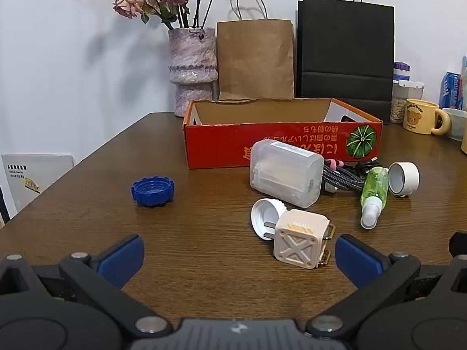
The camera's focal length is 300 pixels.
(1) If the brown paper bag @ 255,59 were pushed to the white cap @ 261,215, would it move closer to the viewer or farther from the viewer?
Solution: Closer.
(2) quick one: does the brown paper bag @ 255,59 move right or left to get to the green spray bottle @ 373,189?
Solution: Right.
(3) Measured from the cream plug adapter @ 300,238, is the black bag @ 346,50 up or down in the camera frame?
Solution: Up.
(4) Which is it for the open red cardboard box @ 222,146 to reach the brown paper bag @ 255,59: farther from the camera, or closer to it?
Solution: Farther.
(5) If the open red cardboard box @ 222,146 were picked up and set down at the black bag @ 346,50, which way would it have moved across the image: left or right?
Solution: Right.
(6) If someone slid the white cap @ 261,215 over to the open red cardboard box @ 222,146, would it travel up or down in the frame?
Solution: Up.
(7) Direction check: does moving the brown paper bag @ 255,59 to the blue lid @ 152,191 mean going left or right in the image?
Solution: Left.
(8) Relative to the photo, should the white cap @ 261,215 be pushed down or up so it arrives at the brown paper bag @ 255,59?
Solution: Up.
